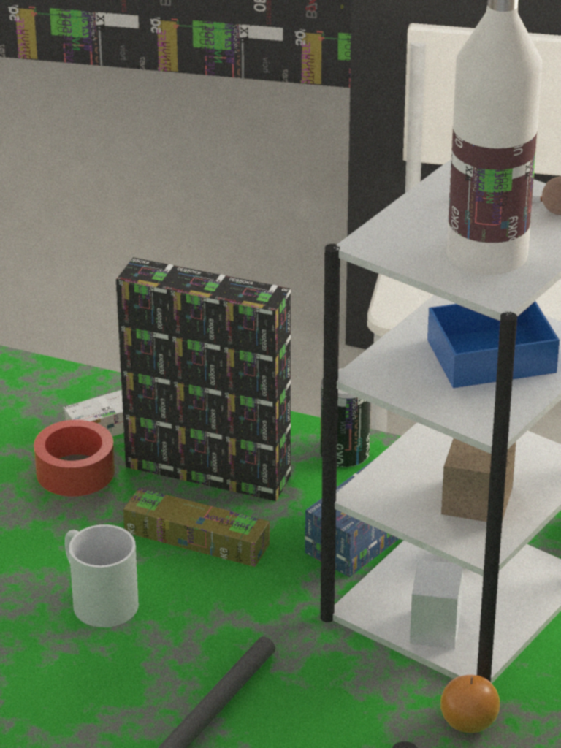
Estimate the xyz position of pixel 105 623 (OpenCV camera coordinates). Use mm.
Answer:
(-213, 304, 2739)

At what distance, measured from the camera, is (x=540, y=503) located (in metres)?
2.642

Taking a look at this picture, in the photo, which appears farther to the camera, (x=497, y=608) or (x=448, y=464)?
(x=497, y=608)

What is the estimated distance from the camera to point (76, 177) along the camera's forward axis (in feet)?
17.532

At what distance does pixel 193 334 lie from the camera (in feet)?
9.290

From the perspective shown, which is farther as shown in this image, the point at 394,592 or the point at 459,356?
the point at 394,592

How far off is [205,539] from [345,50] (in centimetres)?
299.5

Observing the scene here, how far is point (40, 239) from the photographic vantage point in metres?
5.118

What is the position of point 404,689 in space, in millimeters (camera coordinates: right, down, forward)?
(146, 373, 2652)

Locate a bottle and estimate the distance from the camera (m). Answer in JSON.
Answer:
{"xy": [494, 144], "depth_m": 2.307}

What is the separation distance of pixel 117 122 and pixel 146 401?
2729mm

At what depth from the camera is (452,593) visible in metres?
2.656

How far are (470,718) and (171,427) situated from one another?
610 mm

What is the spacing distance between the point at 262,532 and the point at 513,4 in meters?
0.852

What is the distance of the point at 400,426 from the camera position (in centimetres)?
453.7

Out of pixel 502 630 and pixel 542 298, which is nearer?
pixel 502 630

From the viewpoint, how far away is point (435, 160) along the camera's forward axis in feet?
13.986

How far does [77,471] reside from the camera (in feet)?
9.602
